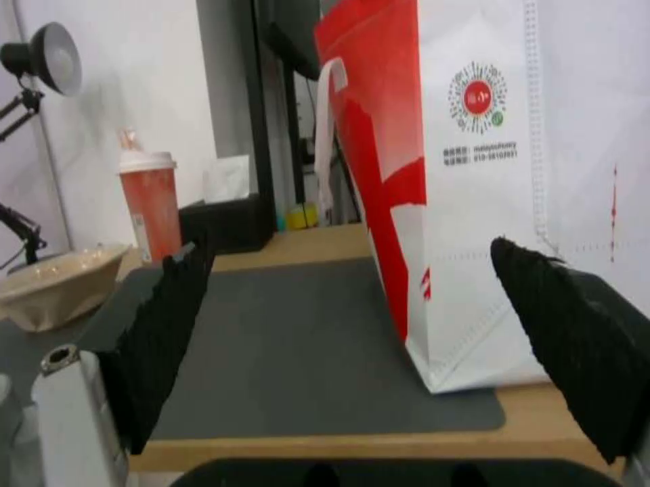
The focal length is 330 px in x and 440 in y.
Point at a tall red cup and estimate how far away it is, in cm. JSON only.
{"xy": [149, 205], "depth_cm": 50.0}
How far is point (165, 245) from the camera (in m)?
0.523
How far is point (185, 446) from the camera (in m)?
0.296
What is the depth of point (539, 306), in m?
0.097
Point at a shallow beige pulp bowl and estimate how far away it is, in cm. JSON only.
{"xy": [58, 285], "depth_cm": 50.7}
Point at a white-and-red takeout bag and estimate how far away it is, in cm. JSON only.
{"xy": [487, 183], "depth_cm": 27.4}
